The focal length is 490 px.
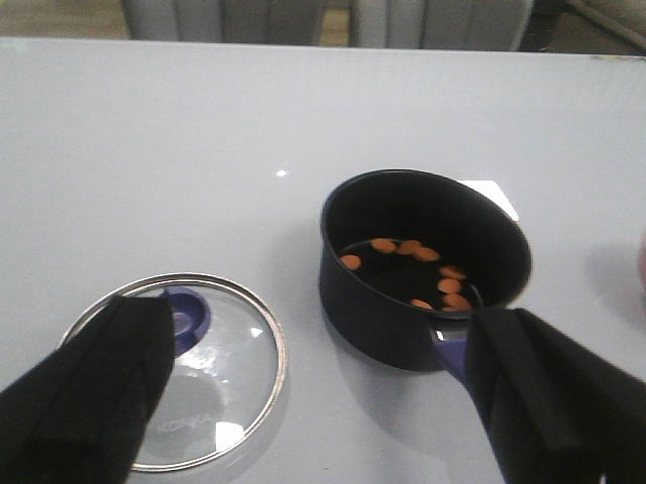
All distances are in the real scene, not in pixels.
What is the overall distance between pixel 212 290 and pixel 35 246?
0.561 feet

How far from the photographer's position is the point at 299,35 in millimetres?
1224

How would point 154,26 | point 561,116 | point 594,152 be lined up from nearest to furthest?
point 594,152 < point 561,116 < point 154,26

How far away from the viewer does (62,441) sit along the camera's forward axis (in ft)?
0.22

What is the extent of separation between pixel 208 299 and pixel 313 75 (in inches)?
18.72

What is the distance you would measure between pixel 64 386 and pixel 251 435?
0.30 metres

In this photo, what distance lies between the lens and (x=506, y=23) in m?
1.26

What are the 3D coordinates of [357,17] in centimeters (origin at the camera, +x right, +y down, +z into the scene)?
(8.0, -48.1, 118.4)

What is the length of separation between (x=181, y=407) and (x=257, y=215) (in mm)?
219

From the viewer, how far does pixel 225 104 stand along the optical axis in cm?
69.4

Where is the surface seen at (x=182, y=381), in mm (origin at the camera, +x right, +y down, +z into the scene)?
(-107, 122, 375)

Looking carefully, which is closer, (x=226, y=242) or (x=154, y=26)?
(x=226, y=242)

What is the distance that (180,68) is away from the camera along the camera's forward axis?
29.93 inches

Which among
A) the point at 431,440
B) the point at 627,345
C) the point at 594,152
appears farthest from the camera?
the point at 594,152

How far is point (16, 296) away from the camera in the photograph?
0.42m

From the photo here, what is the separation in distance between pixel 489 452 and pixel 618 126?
615 mm

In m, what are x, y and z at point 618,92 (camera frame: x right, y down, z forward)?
(0.513, -0.222, 0.870)

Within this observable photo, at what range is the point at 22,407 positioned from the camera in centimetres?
7.1

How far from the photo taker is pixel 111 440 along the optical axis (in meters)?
0.07

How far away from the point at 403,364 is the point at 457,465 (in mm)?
79

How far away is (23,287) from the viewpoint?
42.3cm

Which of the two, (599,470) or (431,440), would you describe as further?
(431,440)

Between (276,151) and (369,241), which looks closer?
(369,241)
